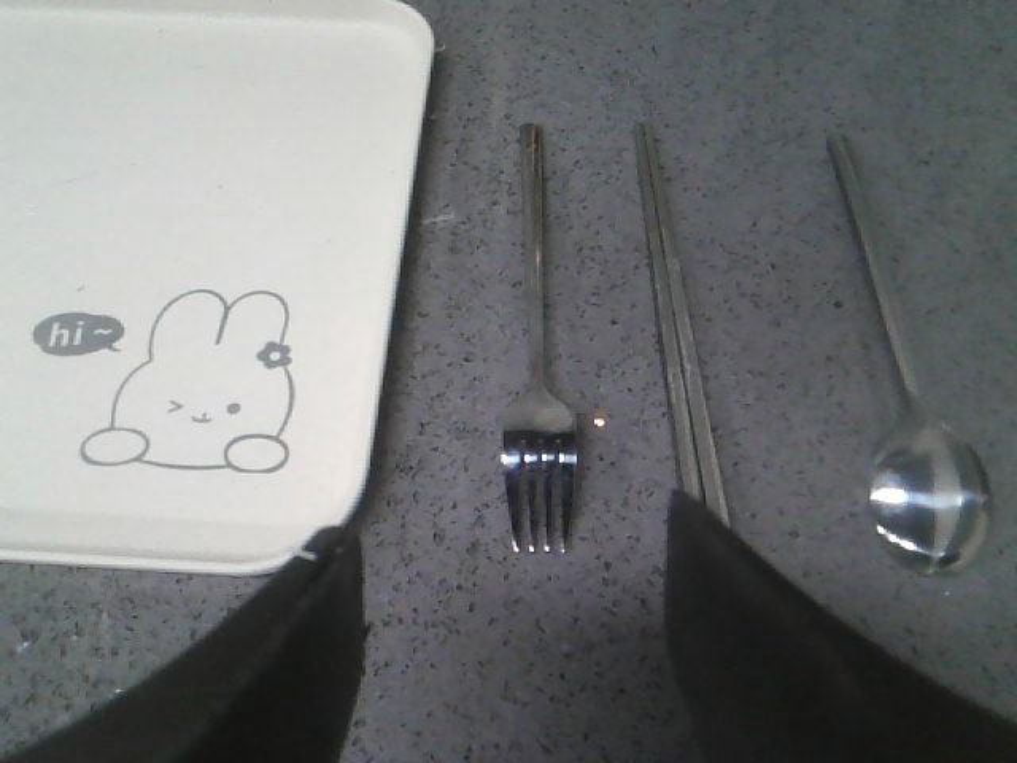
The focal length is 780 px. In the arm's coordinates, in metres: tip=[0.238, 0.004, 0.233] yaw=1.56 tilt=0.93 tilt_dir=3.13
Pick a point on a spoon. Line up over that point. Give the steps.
Spoon: pixel (930, 484)
Spot straight below the gripper: (524, 716)
Error right in the picture ≈ 0.131 m
Error up in the picture ≈ 0.065 m
Picture right, in the arm's axes = (cos(yaw), sin(yaw)) = (cos(1.56), sin(1.56)) = (0.011, 1.000)
Picture up, in the arm's axes = (-sin(yaw), cos(yaw)) = (-1.000, 0.011)
Move = error right × picture right + error up × picture up = 0.131 × (0.011, 1.000) + 0.065 × (-1.000, 0.011) = (-0.064, 0.132) m
Target = tip + move = (0.238, 0.004) + (-0.064, 0.132) = (0.174, 0.136) m
Length of the move = √((-0.064)² + 0.132²) = 0.147 m
Lined up before the move (within 0.02 m)? 0.147 ≥ 0.02, so no
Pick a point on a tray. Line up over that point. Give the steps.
Tray: pixel (210, 158)
Spot straight below the gripper: (524, 716)
Error right in the picture ≈ -0.124 m
Error up in the picture ≈ 0.214 m
Picture right, in the arm's axes = (cos(yaw), sin(yaw)) = (cos(1.56), sin(1.56)) = (0.011, 1.000)
Picture up, in the arm's axes = (-sin(yaw), cos(yaw)) = (-1.000, 0.011)
Move = error right × picture right + error up × picture up = -0.124 × (0.011, 1.000) + 0.214 × (-1.000, 0.011) = (-0.215, -0.122) m
Target = tip + move = (0.238, 0.004) + (-0.215, -0.122) = (0.023, -0.118) m
Length of the move = √((-0.215)² + (-0.122)²) = 0.247 m
Lined up before the move (within 0.02 m)? 0.247 ≥ 0.02, so no
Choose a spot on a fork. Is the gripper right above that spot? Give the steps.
Fork: pixel (537, 422)
Spot straight below the gripper: (524, 716)
Error right in the picture ≈ 0.007 m
Error up in the picture ≈ 0.087 m
Picture right, in the arm's axes = (cos(yaw), sin(yaw)) = (cos(1.56), sin(1.56)) = (0.011, 1.000)
Picture up, in the arm's axes = (-sin(yaw), cos(yaw)) = (-1.000, 0.011)
Move = error right × picture right + error up × picture up = 0.007 × (0.011, 1.000) + 0.087 × (-1.000, 0.011) = (-0.087, 0.008) m
Target = tip + move = (0.238, 0.004) + (-0.087, 0.008) = (0.151, 0.012) m
Length of the move = √((-0.087)² + 0.008²) = 0.087 m
Lined up (within 0.02 m)? 0.087 ≥ 0.02, so no
